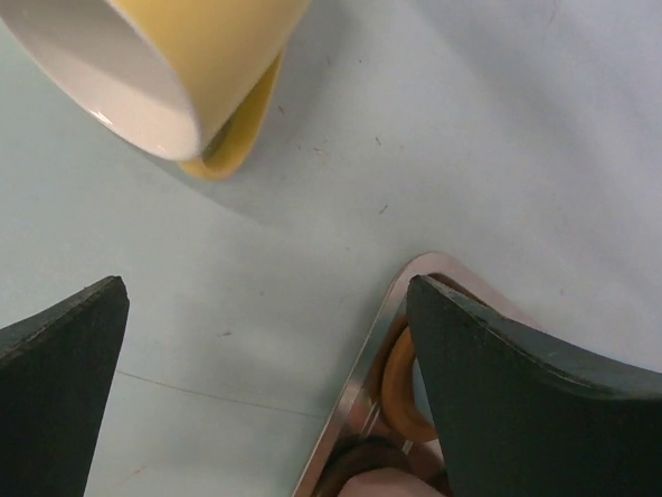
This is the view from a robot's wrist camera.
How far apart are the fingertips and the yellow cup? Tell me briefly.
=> Roughly 7.8 cm.
